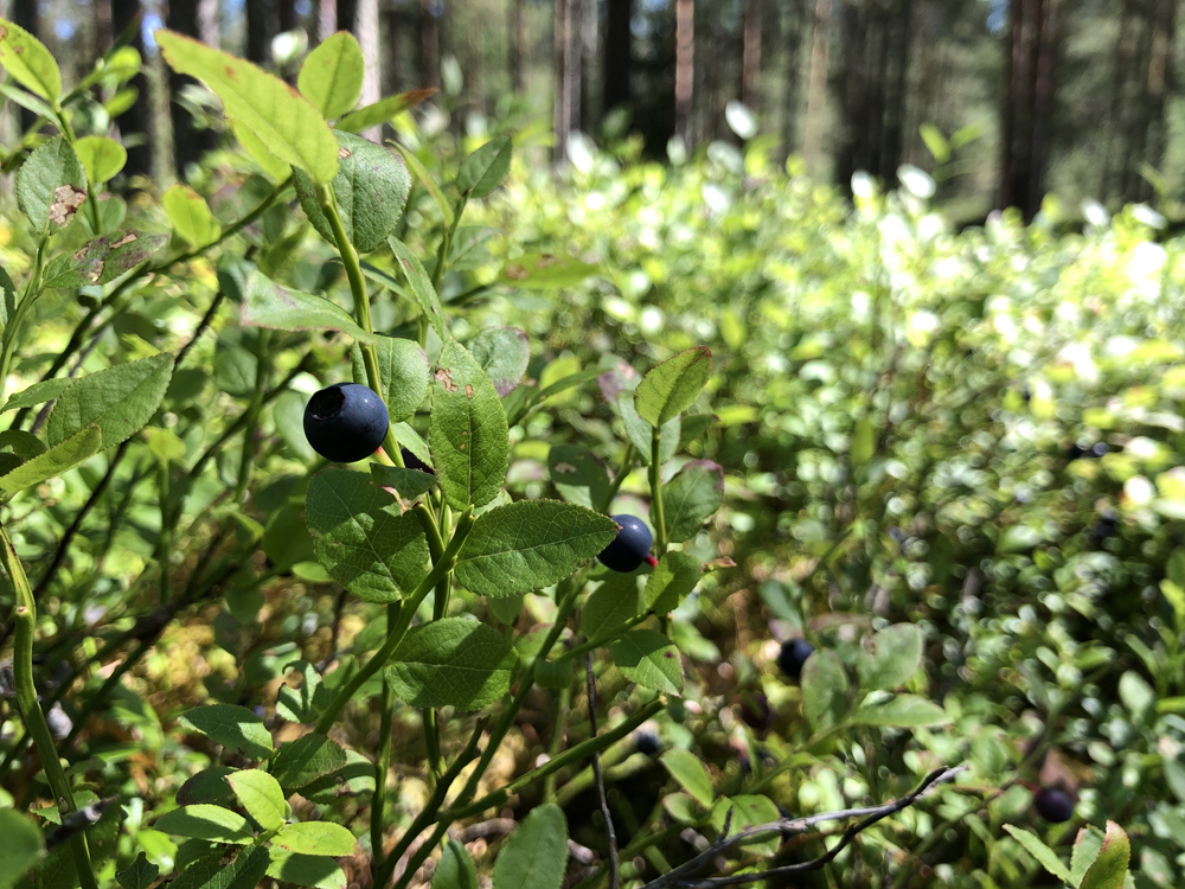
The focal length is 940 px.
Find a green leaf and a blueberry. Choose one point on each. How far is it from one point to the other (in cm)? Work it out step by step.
Green leaf: at (258, 103), depth ≈ 8.0 cm
Blueberry: at (345, 422), depth ≈ 9.2 cm
Gap in the image plane ≈ 2.7 cm
Depth gap = 9.2 − 8.0 = 1.2 cm
Distance = √(gap in the image plane² + depth gap²) = √(2.7² + 1.2²) = 3.0 cm
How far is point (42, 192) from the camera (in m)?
0.107
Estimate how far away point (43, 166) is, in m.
0.108
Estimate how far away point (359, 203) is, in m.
0.096
